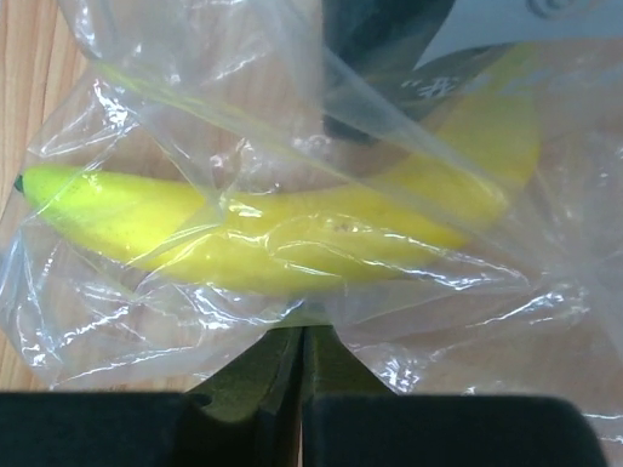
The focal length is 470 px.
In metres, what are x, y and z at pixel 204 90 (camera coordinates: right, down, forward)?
(-0.035, -0.047, 0.157)

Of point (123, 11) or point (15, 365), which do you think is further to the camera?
point (15, 365)

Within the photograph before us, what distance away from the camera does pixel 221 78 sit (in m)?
0.156

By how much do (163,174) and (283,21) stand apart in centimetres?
6.4

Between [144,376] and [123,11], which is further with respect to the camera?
[144,376]

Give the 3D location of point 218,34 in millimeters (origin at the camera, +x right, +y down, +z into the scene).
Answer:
(-29, -63, 153)

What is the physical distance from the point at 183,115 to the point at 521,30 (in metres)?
0.110

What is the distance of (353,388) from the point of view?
0.079m

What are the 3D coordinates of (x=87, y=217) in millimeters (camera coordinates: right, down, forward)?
(-74, -5, 159)

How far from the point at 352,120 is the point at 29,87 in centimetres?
10.7

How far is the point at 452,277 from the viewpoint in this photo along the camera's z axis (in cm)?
16.6

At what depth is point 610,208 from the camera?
17.0cm

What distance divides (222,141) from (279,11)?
1.76 inches

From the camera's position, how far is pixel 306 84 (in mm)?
156

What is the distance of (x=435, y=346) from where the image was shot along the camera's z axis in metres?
0.177

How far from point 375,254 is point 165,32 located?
98mm

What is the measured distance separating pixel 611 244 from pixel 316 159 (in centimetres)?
11.5

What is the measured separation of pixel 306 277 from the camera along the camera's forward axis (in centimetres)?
15.7

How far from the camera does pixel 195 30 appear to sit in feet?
0.501

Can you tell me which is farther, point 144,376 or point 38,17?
point 144,376

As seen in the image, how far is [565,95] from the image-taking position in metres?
0.164
